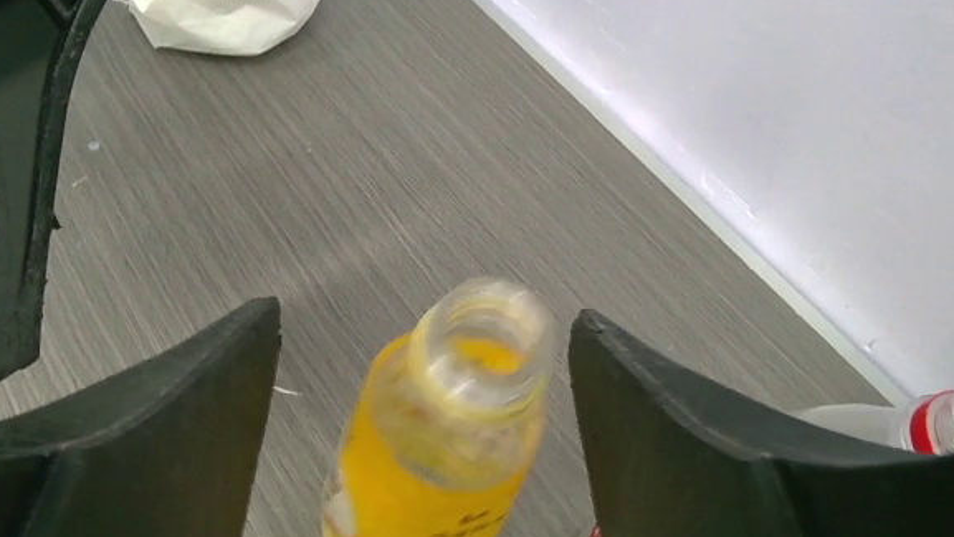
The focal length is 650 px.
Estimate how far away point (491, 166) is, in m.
0.47
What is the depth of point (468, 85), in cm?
52.3
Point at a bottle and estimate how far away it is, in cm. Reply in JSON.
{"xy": [447, 423], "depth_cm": 16.2}
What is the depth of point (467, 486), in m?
0.17
